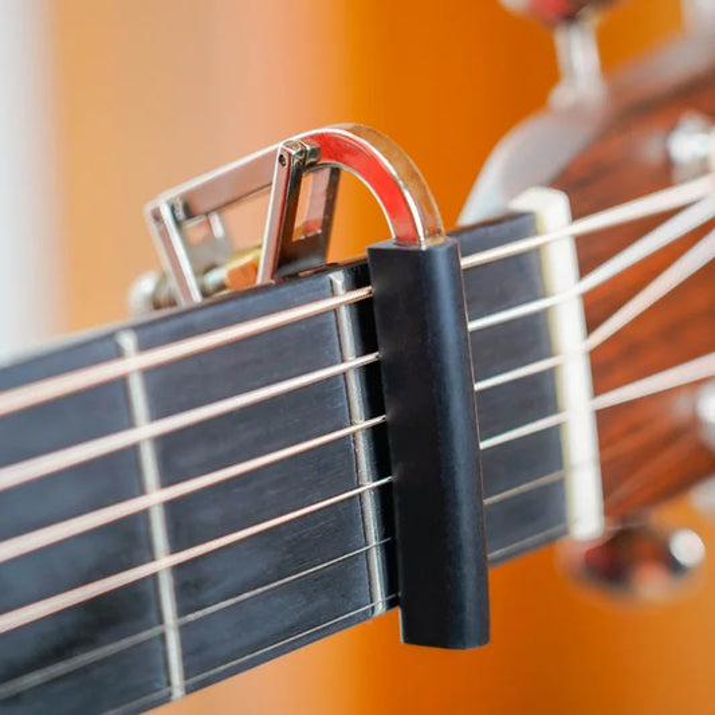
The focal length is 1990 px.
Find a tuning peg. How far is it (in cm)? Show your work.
Pixel: (636, 561)
Endpoints: (564, 564), (703, 557)
Size in pixels = √((703 − 564)² + (564 − 557)²) = 139 px
Physical size ≈ 2.2 cm
Distance = focal length × physical size / size in pixels = 1990 × 2.2 / 139 = 31.5 cm
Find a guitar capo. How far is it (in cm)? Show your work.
Pixel: (403, 342)
Endpoints: (278, 145), (487, 640)
Size in pixels = √((487 − 278)² + (640 − 145)²) = 537 px
Physical size ≈ 6.5 cm
Distance = focal length × physical size / size in pixels = 1990 × 6.5 / 537 = 24.1 cm
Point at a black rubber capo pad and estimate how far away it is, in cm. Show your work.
Pixel: (432, 440)
Endpoints: (416, 247), (448, 645)
Size in pixels = √((448 − 416)² + (645 − 247)²) = 399 px
Physical size ≈ 4.8 cm
Distance = focal length × physical size / size in pixels = 1990 × 4.8 / 399 = 23.9 cm
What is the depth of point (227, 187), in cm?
25.8
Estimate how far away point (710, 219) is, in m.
0.294
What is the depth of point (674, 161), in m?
0.292
